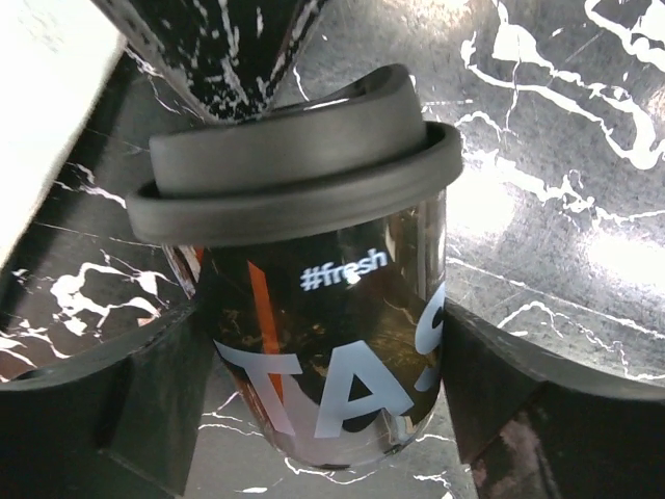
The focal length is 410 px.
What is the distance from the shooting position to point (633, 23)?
0.164 m

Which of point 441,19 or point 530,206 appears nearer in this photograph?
point 441,19

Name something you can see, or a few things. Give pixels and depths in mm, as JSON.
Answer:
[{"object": "takeout coffee", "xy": [333, 343], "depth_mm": 101}, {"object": "matte black lid", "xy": [296, 166], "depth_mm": 80}]

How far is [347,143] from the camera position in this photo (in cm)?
8.1

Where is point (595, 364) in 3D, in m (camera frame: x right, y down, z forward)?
(0.129, 0.055, 0.197)

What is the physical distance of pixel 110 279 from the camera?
158 mm

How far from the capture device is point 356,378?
0.353 ft

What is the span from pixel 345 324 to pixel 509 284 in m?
0.112

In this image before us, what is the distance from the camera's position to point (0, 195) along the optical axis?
0.129 metres

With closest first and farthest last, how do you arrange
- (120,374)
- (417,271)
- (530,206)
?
(120,374), (417,271), (530,206)

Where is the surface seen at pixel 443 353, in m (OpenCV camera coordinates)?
(0.037, 0.034, 0.139)

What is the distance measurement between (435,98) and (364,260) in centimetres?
9.7

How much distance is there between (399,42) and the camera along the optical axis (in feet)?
0.504

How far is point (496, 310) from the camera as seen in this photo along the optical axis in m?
0.183

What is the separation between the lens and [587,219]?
7.08 inches

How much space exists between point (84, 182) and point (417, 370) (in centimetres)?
13.6

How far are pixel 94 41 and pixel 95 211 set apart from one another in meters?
0.059
